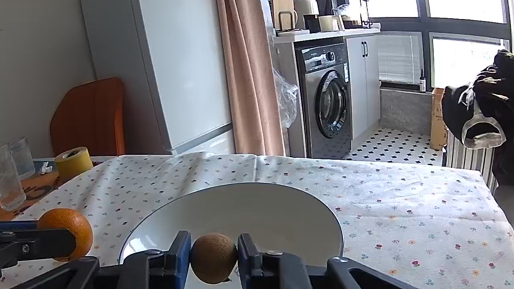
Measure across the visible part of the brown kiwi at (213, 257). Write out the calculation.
Physical size ≈ 2.2 cm
Endpoints: (213, 233), (213, 284)
Size in pixels = 284 − 233 = 51 px
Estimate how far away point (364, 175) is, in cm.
40.0
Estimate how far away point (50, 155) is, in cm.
129.8
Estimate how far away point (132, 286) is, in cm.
7.3
